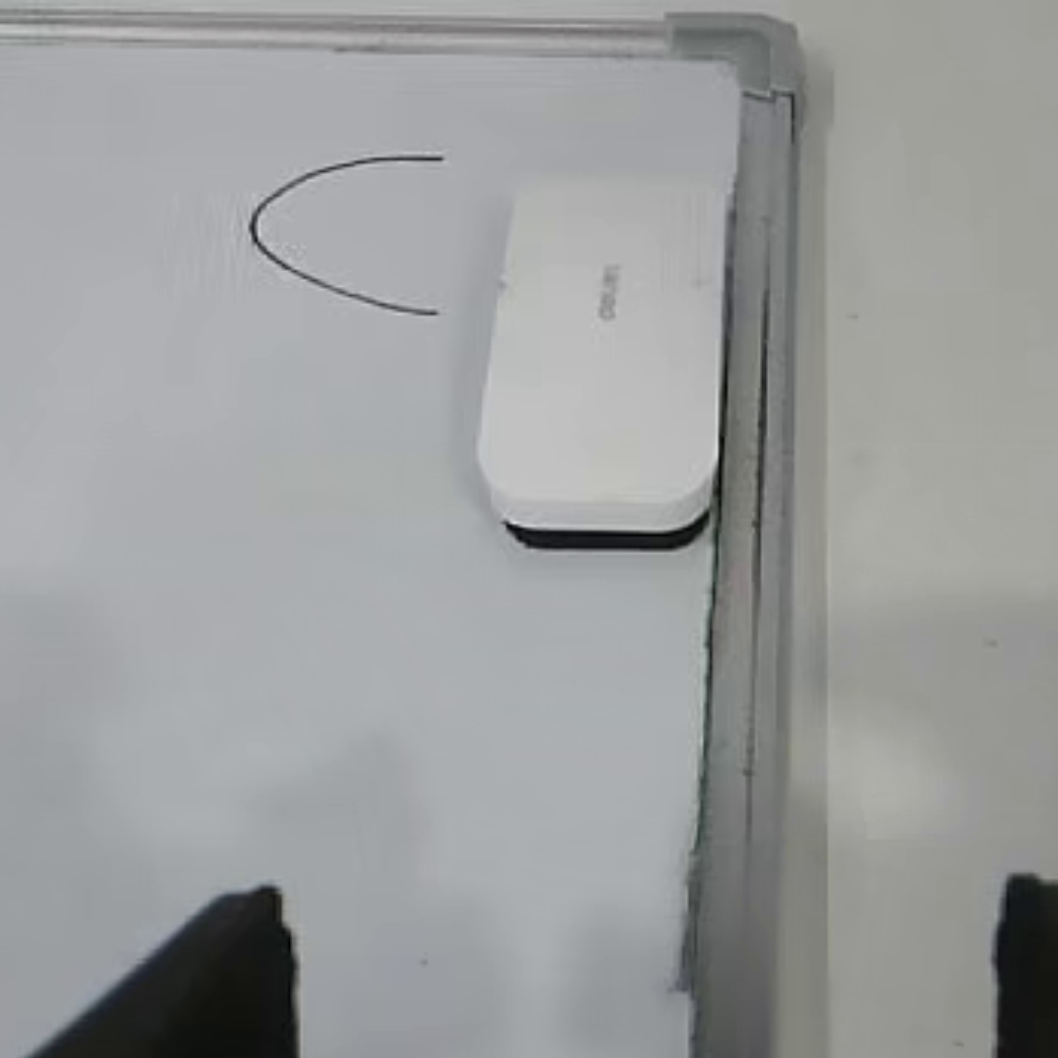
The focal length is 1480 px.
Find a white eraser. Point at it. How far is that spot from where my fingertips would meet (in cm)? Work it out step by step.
Where the fingertips would meet: pixel (638, 984), depth ≈ 12.1 cm
White eraser: pixel (607, 341), depth ≈ 40.0 cm
Ahead = object depth − fingertip depth = 40.0 − 12.1 = 27.9 cm
Right of the fingertips ≈ -1.1 cm
Down from the fingertips ≈ -11.5 cm
Straight-line distance = √(ahead² + right² + down²) = √(27.9² + (-1.1)² + (-11.5)²) = 30.2 cm
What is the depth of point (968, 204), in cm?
49.1
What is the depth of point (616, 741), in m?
0.363
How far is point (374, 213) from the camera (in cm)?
48.4
